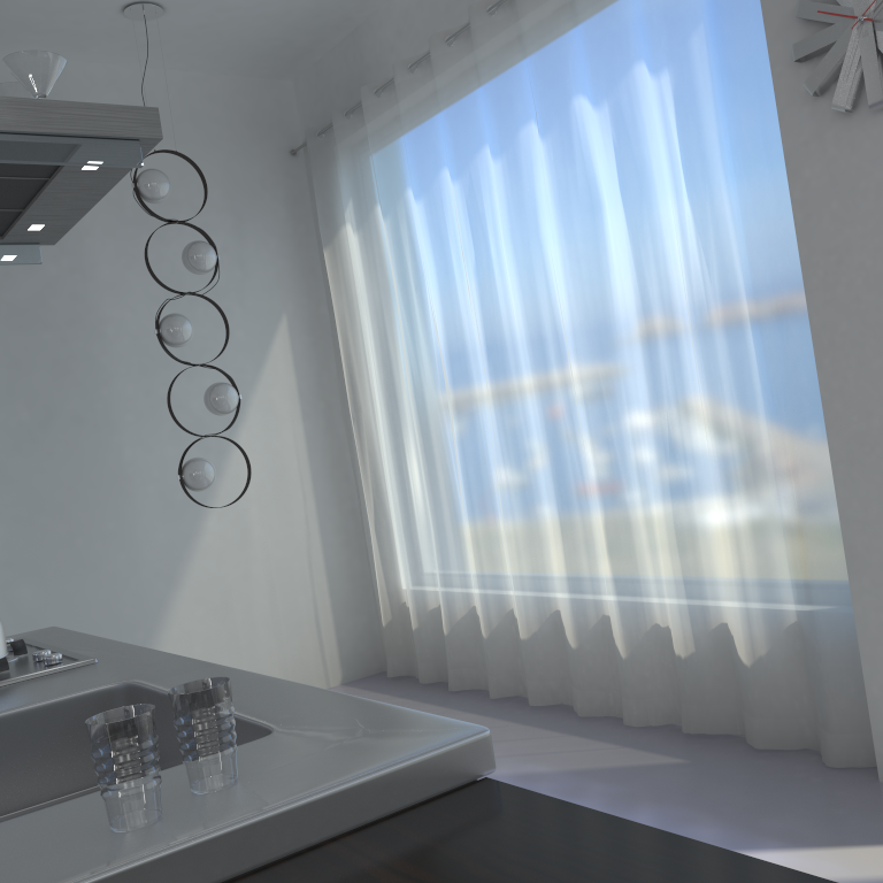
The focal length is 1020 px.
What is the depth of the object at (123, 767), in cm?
110.2
